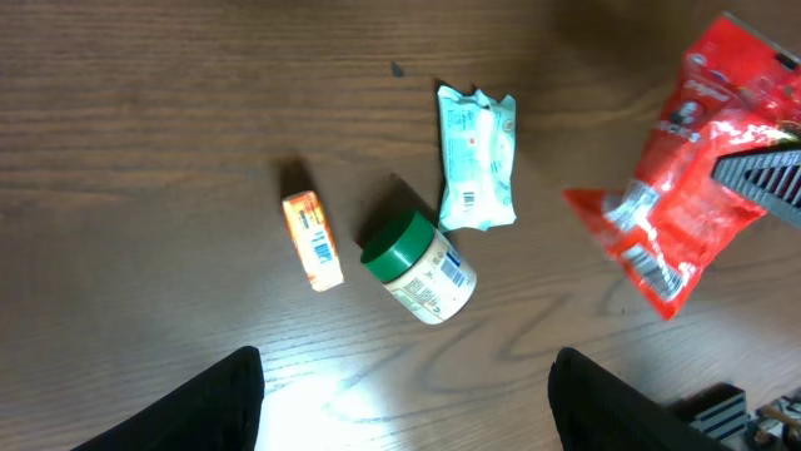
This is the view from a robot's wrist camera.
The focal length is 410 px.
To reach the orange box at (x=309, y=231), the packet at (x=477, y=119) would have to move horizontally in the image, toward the left.
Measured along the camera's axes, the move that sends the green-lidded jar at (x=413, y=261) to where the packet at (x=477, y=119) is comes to 6.0 centimeters to the right, 12.6 centimeters up and 5.6 centimeters forward.
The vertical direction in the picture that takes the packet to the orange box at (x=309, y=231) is down.
